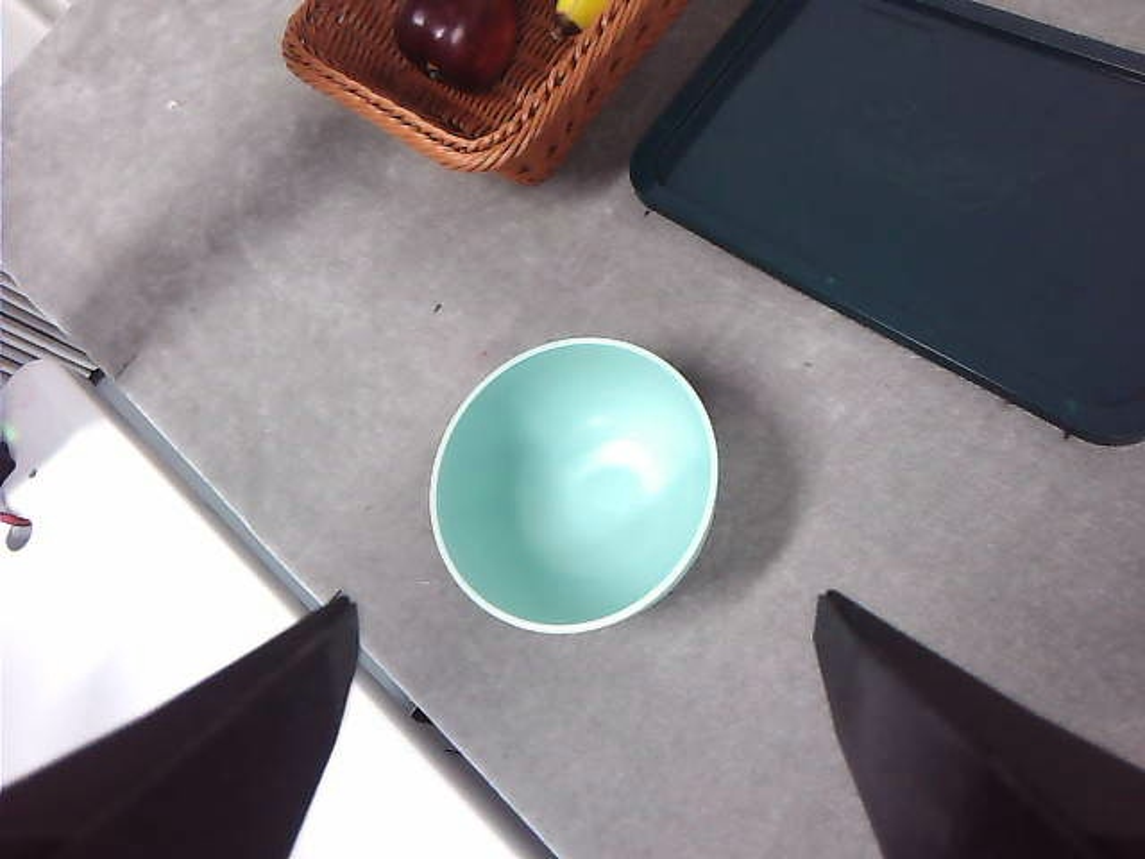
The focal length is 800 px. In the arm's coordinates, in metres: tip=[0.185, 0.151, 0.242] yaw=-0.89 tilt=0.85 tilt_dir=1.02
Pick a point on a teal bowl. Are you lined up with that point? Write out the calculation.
Teal bowl: pixel (573, 485)
Where the gripper would land if lowered vertically: (786, 725)
Gap right in the image ≈ -0.085 m
Gap up in the image ≈ 0.103 m
Image right, in the arm's axes = (cos(yaw), sin(yaw)) = (cos(-0.89), sin(-0.89)) = (0.629, -0.777)
Image up, in the arm's axes = (-sin(yaw), cos(yaw)) = (0.777, 0.629)
Move = gap right × image right + gap up × image up = -0.085 × (0.629, -0.777) + 0.103 × (0.777, 0.629) = (0.027, 0.131) m
New position = tip + move = (0.185, 0.151) + (0.027, 0.131) = (0.212, 0.282) m
Length of the move = √(0.027² + 0.131²) = 0.134 m
Lined up (within 0.02 m)? 0.134 ≥ 0.02, so no
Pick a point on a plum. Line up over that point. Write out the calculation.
Plum: pixel (460, 36)
Where the gripper would land if lowered vertically: (786, 725)
Gap right in the image ≈ -0.126 m
Gap up in the image ≈ 0.332 m
Image right, in the arm's axes = (cos(yaw), sin(yaw)) = (cos(-0.89), sin(-0.89)) = (0.629, -0.777)
Image up, in the arm's axes = (-sin(yaw), cos(yaw)) = (0.777, 0.629)
Move = gap right × image right + gap up × image up = -0.126 × (0.629, -0.777) + 0.332 × (0.777, 0.629) = (0.179, 0.307) m
New position = tip + move = (0.185, 0.151) + (0.179, 0.307) = (0.364, 0.458) m
Length of the move = √(0.179² + 0.307²) = 0.355 m
Lined up before the move (within 0.02 m)? 0.355 ≥ 0.02, so no
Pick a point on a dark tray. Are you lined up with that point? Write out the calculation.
Dark tray: pixel (931, 199)
Where the gripper would land if lowered vertically: (786, 725)
Gap right in the image ≈ 0.084 m
Gap up in the image ≈ 0.220 m
Image right, in the arm's axes = (cos(yaw), sin(yaw)) = (cos(-0.89), sin(-0.89)) = (0.629, -0.777)
Image up, in the arm's axes = (-sin(yaw), cos(yaw)) = (0.777, 0.629)
Move = gap right × image right + gap up × image up = 0.084 × (0.629, -0.777) + 0.220 × (0.777, 0.629) = (0.224, 0.073) m
New position = tip + move = (0.185, 0.151) + (0.224, 0.073) = (0.409, 0.224) m
Length of the move = √(0.224² + 0.073²) = 0.236 m
Lined up (within 0.02 m)? 0.236 ≥ 0.02, so no
